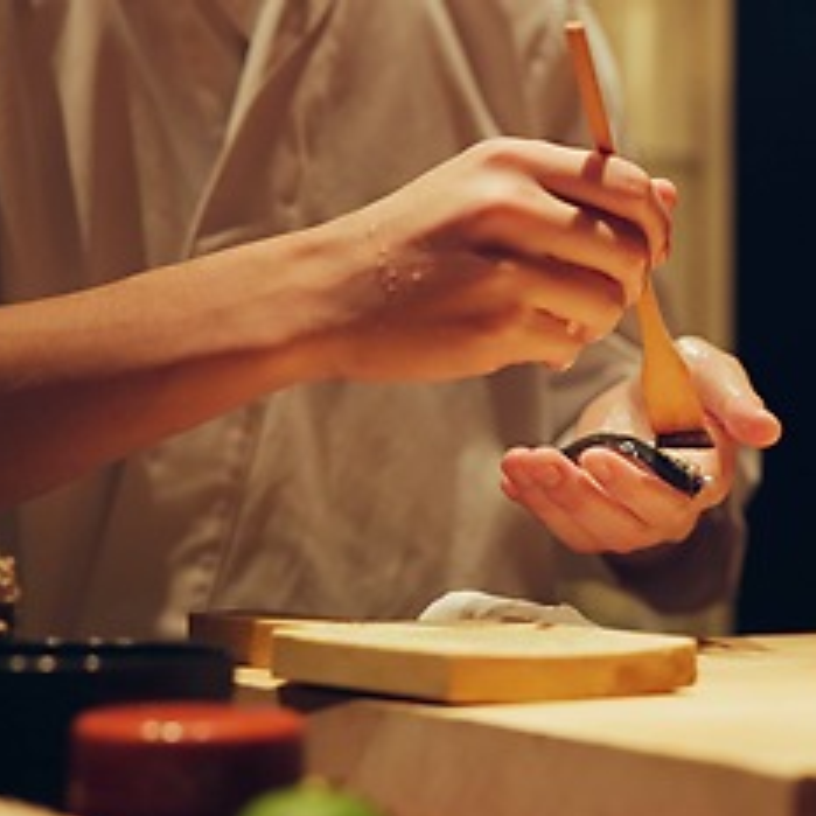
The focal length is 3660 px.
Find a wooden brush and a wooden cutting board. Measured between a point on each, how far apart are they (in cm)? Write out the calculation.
Wooden brush: pixel (660, 344), depth ≈ 155.7 cm
Wooden cutting board: pixel (481, 660), depth ≈ 127.9 cm
Difference across the image ≈ 13.0 cm
Depth difference = 155.7 - 127.9 = 27.8 cm
Straight-line distance = √(difference across the image² + depth difference²) = √(13.0² + 27.8²) = 30.7 cm
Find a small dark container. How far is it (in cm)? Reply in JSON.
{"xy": [43, 702], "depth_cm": 119.3}
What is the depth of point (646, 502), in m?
1.618
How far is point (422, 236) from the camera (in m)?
1.463
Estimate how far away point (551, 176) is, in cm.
146.0
